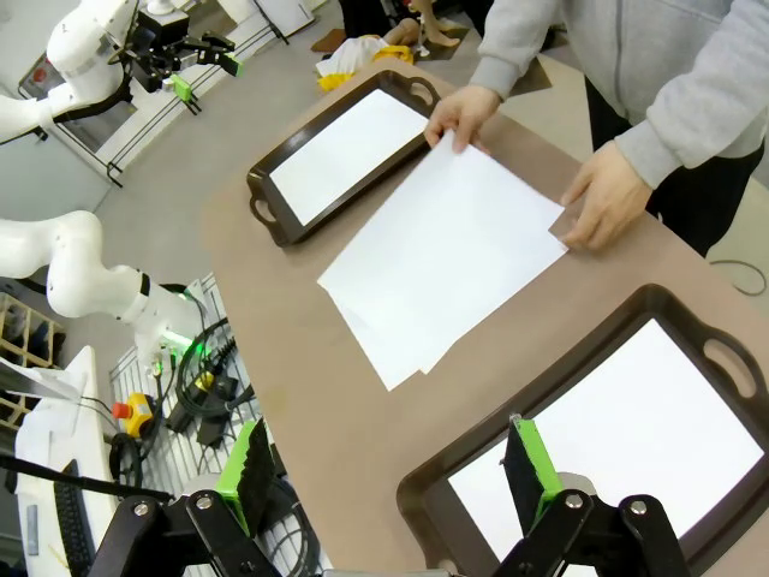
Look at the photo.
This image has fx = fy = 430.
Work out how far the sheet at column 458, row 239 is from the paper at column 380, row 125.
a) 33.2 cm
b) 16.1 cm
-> a)
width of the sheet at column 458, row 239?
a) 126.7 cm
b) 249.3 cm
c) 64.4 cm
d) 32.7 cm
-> d)
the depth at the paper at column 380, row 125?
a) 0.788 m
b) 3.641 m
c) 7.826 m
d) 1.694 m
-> a)
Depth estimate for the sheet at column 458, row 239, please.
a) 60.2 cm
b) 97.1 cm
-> a)
